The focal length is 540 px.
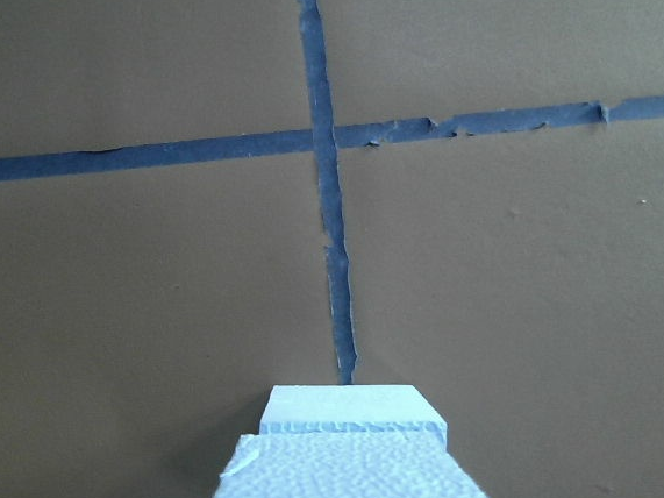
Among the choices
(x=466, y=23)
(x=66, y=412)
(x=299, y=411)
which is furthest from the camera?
(x=466, y=23)

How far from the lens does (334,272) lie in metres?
0.237

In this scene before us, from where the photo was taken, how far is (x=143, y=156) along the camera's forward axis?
9.31 inches

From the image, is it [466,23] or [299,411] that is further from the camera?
[466,23]

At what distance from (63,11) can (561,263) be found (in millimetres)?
248

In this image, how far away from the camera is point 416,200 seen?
0.792ft

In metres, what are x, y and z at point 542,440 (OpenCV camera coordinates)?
(0.092, 0.084, 0.237)

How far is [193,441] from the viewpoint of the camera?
229 mm

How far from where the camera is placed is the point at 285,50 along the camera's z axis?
0.796 ft

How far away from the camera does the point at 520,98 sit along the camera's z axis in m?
0.247

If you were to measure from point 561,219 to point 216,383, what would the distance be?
0.169 m

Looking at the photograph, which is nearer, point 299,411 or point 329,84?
point 299,411

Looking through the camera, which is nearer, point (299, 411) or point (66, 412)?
point (299, 411)

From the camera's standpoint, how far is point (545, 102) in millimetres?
247

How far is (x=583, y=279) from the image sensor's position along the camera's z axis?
0.796 feet

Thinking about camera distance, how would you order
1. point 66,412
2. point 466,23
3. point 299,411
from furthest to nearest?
point 466,23
point 66,412
point 299,411

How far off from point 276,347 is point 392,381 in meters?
0.053

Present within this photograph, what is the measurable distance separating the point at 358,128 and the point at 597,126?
0.357 feet

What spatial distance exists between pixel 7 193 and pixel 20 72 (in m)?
0.054

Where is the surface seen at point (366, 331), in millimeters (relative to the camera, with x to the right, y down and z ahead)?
(15, 36, 236)

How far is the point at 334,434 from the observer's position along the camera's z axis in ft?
0.534

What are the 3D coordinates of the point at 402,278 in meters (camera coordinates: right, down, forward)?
(0.031, 0.013, 0.239)

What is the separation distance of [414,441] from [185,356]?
115 millimetres
